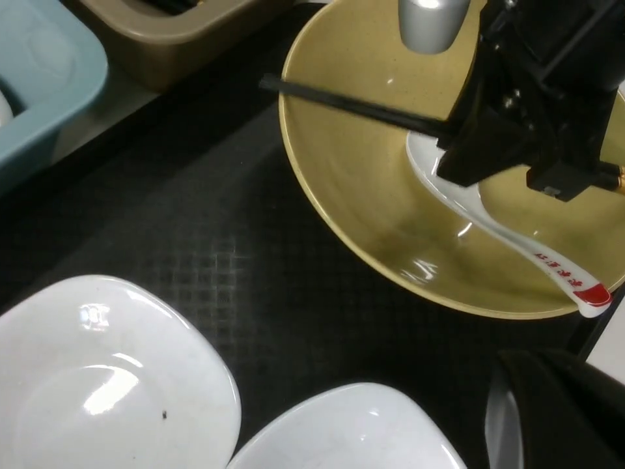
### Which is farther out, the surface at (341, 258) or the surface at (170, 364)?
Of the surface at (341, 258) and the surface at (170, 364), the one sitting further away is the surface at (341, 258).

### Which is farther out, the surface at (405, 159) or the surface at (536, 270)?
Of the surface at (405, 159) and the surface at (536, 270), the one sitting further away is the surface at (405, 159).

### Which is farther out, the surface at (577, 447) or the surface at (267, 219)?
Of the surface at (577, 447) and the surface at (267, 219), the one sitting further away is the surface at (267, 219).

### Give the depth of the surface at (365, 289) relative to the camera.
Judging by eye, the surface at (365, 289) is 0.352 meters from the camera.

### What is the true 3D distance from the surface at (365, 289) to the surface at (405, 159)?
The surface at (365, 289) and the surface at (405, 159) are 0.096 meters apart.

